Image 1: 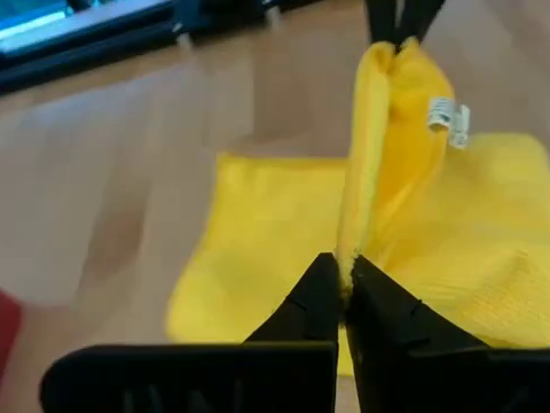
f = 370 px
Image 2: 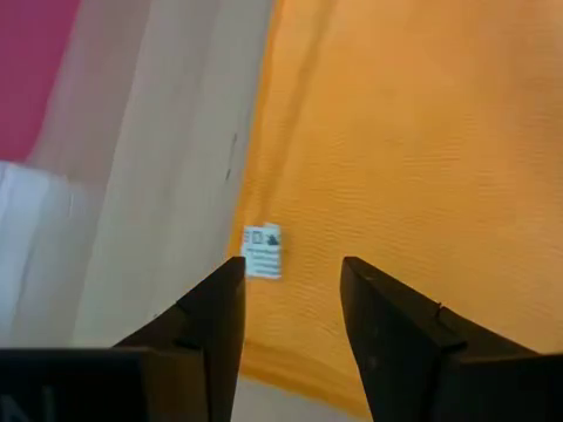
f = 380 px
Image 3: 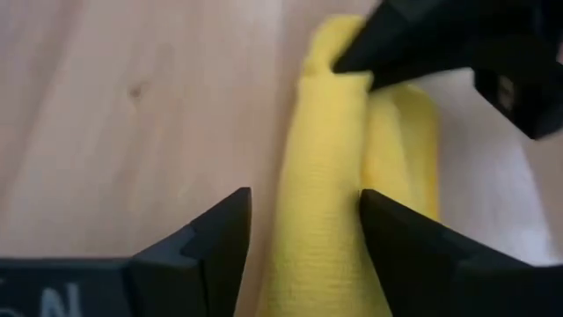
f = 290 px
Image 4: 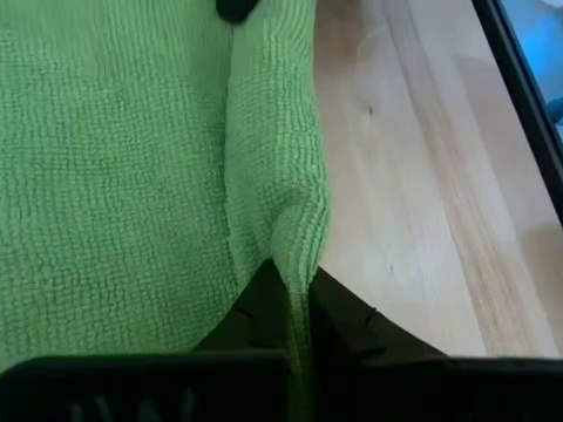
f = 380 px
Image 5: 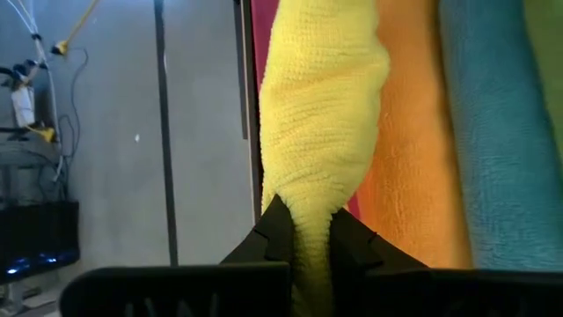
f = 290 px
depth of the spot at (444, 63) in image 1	30.9 centimeters
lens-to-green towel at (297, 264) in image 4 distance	9.5 centimeters
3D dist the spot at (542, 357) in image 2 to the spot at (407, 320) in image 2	2.8 centimeters
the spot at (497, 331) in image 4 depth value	17.0 centimeters
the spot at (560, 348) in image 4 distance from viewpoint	18.6 centimeters
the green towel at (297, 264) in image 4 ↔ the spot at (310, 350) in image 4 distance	2.2 centimeters
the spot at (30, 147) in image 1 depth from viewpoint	42.7 centimeters
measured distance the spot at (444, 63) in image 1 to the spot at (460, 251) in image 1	19.1 centimeters
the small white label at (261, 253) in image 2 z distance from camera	16.3 centimeters
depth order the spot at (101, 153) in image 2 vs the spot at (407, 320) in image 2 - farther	the spot at (101, 153) in image 2
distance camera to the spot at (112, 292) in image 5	3.5 centimeters
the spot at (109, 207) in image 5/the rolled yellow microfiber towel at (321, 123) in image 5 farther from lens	the spot at (109, 207) in image 5
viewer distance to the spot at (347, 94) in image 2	16.1 centimeters
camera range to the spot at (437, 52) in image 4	23.0 centimeters
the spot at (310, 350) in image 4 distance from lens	8.1 centimeters
